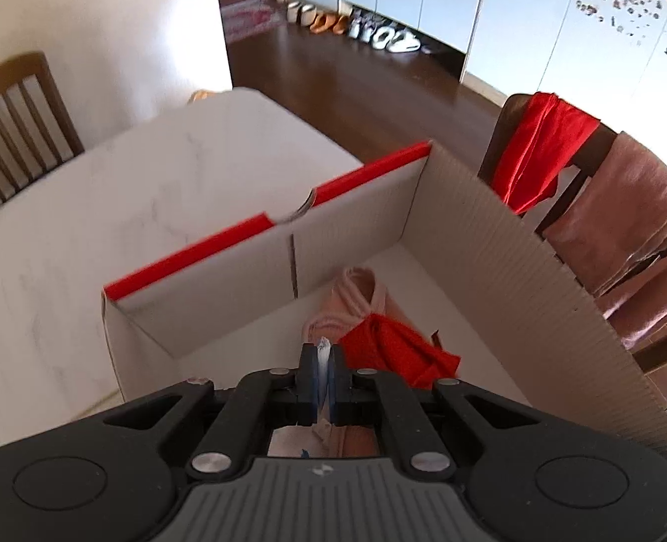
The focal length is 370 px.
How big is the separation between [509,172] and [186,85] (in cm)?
103.0

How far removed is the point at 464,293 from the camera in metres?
0.25

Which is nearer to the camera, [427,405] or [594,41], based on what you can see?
[427,405]

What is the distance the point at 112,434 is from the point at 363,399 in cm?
6.2

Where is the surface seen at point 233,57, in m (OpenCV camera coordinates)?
(-0.574, -1.238, 1.856)

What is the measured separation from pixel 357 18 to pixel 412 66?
20.96 inches

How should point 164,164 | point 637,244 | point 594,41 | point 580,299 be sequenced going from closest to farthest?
point 580,299 < point 164,164 < point 637,244 < point 594,41

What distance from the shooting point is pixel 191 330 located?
219 mm

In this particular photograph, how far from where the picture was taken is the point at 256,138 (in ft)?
1.18

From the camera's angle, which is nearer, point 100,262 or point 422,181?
point 422,181

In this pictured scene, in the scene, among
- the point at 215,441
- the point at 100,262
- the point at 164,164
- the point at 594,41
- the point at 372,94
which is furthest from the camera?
the point at 372,94

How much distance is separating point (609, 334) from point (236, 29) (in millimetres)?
2623

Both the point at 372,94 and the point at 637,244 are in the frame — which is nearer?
the point at 637,244

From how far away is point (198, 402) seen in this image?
8.1cm

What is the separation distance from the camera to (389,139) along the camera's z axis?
147.7 cm

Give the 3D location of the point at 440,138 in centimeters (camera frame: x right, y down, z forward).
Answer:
(46.8, -57.2, 150.1)

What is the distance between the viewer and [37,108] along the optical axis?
0.66 metres

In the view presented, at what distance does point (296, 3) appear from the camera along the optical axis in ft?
6.83

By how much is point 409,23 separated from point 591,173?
5.969ft

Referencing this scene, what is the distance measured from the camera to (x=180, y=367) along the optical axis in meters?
0.24

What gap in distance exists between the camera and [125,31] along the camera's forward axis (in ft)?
2.48

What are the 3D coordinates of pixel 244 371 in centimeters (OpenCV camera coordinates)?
(-6.0, 6.8, 24.0)

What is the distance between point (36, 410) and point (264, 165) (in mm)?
303
